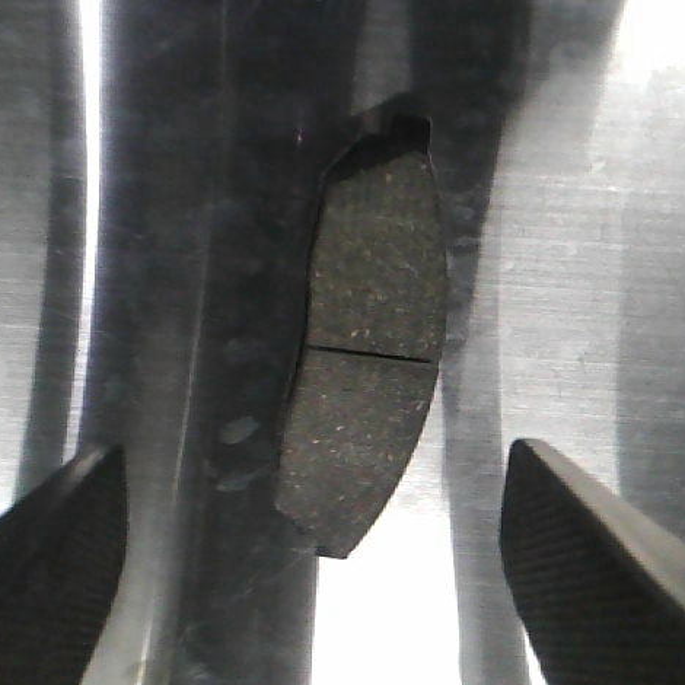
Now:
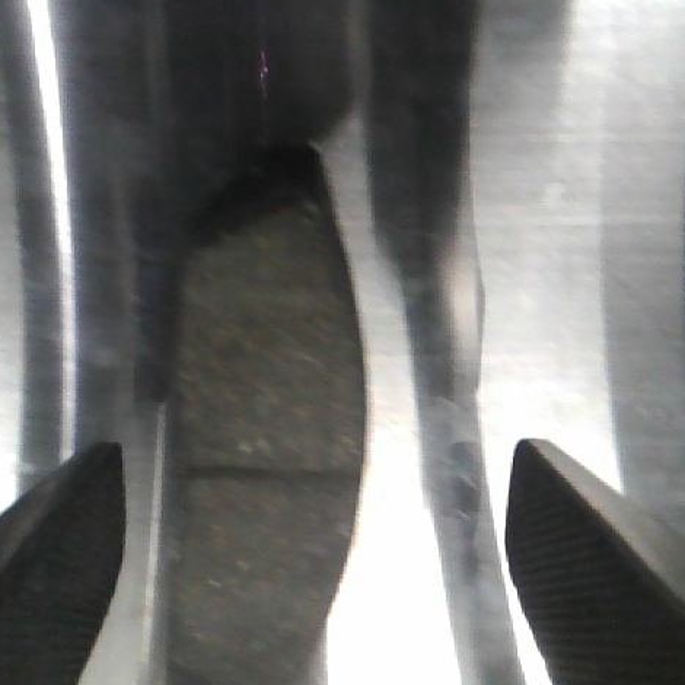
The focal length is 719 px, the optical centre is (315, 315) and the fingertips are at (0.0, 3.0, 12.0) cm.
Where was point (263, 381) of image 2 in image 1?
[374, 282]
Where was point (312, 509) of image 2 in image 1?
[397, 386]
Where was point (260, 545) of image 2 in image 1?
[353, 413]
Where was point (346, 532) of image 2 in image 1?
[422, 410]
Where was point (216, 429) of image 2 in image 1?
[334, 316]
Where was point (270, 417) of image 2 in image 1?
[375, 311]
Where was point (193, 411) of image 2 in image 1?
[319, 301]
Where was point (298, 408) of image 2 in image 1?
[397, 305]
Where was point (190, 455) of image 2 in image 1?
[311, 336]
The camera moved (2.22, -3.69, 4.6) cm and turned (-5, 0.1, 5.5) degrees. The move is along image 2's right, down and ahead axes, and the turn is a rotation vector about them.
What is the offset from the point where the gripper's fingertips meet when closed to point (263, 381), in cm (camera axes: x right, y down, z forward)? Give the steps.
Same point in image 1: (374, 282)
Lens distortion: small
Corrected for the turn = (374, 282) rotated by (5, -0.1, -5.5) degrees = (367, 213)
Disparity in y = 213 - 381 = -168 px
Pixels from centre = 213 - 315 = -102 px
Depth = (focal length × move down - pixels from centre × move ahead) / disparity = (719 × (-3.69) - (-102) × 4.6) / (-168) = (-2653.11 - (-469.2)) / (-168) = -2183.91 / (-168) = 13.0 cm
Right of the camera = (x - centre x) × depth / focal length = (263 - 315) × 13.0 / 719 = -0.9 cm
Down from the camera = (y - centre y) × depth / focal length = (381 - 315) × 13.0 / 719 = 1.2 cm
From the fingertips = (right, down, depth) - fingertips = (-0.9, 1.2, 13.0) - (0.0, 3.0, 12.0) = (-0.9, -1.8, 1.0) cm
Between the fingers? no
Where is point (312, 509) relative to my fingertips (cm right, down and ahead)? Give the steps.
Same point in image 1: (397, 386)
Lens distortion: small
Corrected for the turn = (397, 386) rotated by (5, -0.1, -5.5) degrees = (399, 315)
Disparity in y = 315 - 509 = -194 px
Pixels from centre = 315 - 315 = 0 px
Depth = (focal length × move down - pixels from centre × move ahead) / disparity = (719 × (-3.69) - 0 × 4.6) / (-194) = (-2653.11 - 0) / (-194) = -2653.11 / (-194) = 13.7 cm
Right of the camera = (x - centre x) × depth / focal length = (312 - 315) × 13.7 / 719 = -0.1 cm
Down from the camera = (y - centre y) × depth / focal length = (509 - 315) × 13.7 / 719 = 3.7 cm
From the fingertips = (right, down, depth) - fingertips = (-0.1, 3.7, 13.7) - (0.0, 3.0, 12.0) = (-0.1, 0.7, 1.7) cm
Between the fingers? maybe
